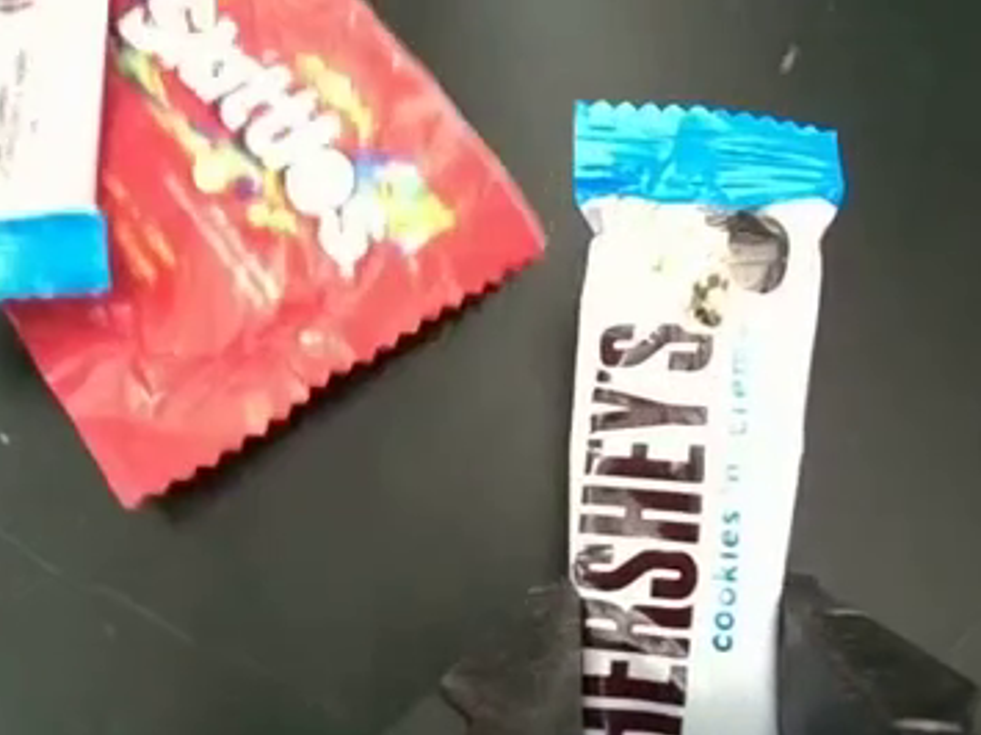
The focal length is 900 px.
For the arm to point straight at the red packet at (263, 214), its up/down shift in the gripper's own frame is 46 mm up.
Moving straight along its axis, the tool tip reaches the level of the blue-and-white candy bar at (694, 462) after 5 mm.
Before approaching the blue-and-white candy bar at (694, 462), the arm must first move 2 mm to the right and 20 mm up.
